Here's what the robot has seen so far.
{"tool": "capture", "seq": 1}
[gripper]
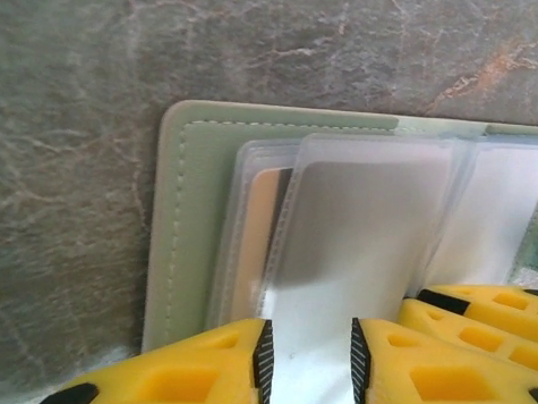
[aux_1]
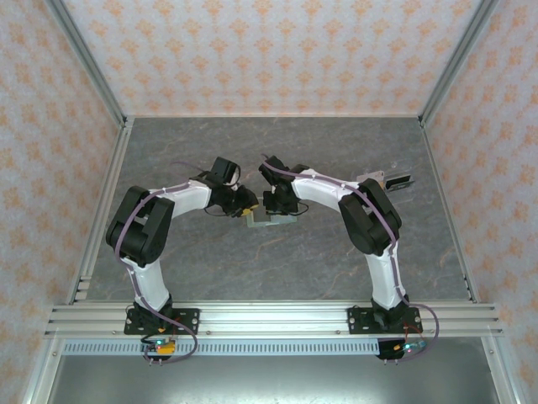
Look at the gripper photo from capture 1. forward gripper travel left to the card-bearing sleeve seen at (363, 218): 1.1 in
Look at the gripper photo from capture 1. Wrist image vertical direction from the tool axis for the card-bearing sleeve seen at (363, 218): Up
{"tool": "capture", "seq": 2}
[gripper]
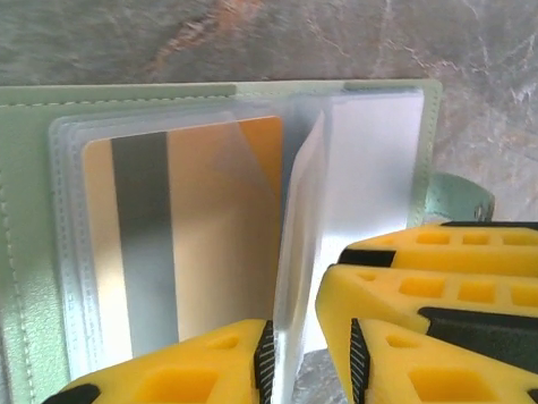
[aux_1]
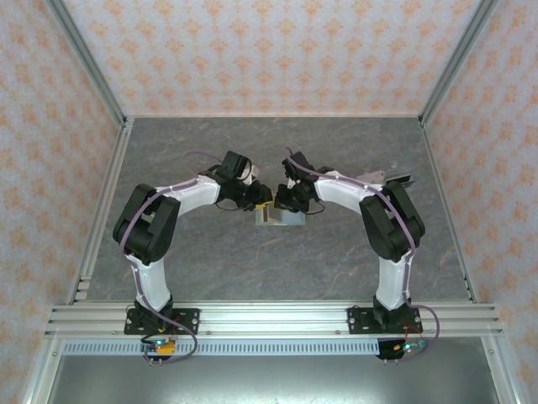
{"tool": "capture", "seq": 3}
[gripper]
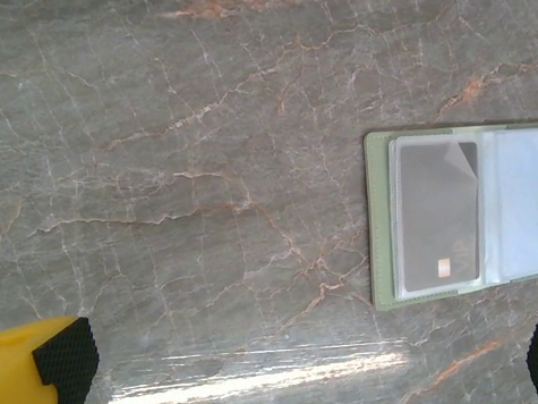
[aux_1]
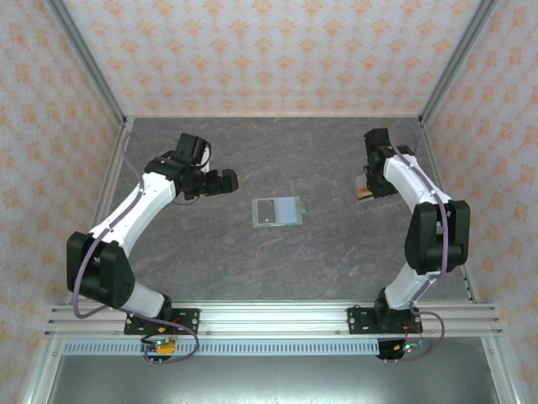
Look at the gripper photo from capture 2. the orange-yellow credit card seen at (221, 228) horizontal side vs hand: Left
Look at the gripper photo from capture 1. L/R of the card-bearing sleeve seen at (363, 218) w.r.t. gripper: Right
